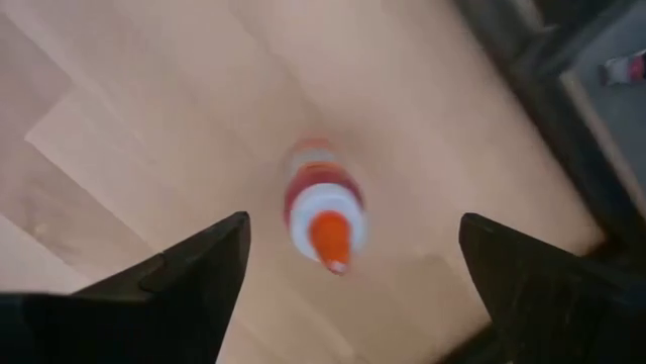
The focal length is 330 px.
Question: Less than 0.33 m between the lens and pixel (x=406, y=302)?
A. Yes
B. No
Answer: A

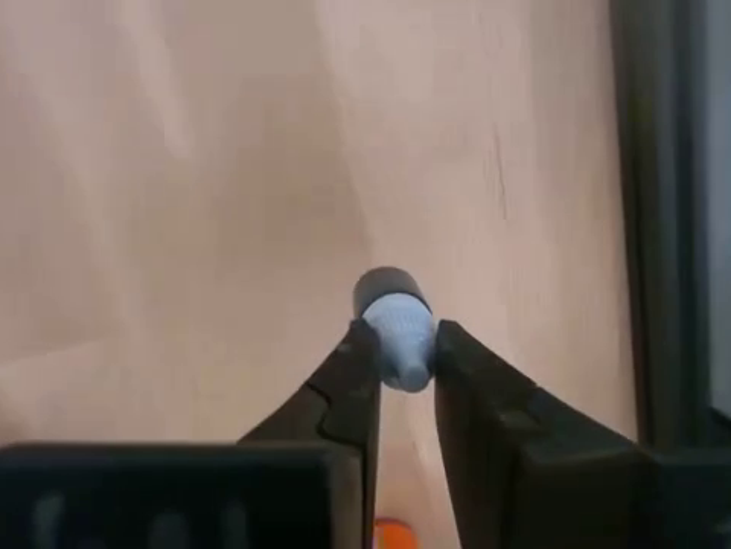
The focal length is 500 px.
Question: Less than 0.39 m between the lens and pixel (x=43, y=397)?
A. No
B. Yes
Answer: B

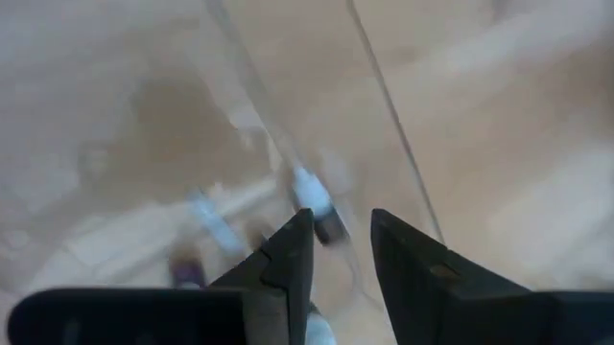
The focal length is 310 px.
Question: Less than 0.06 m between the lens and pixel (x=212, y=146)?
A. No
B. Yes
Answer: A

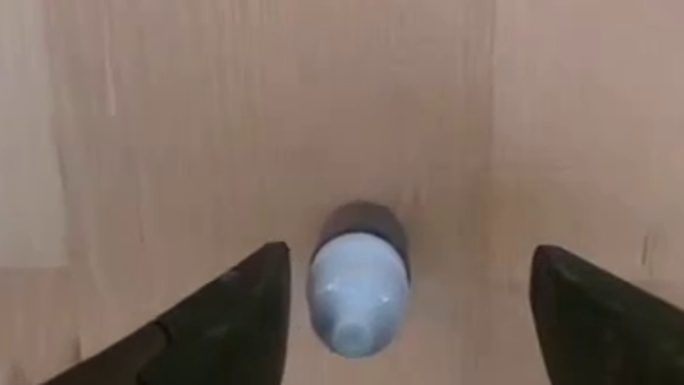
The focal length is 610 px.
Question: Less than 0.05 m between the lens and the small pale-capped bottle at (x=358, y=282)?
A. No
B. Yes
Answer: A

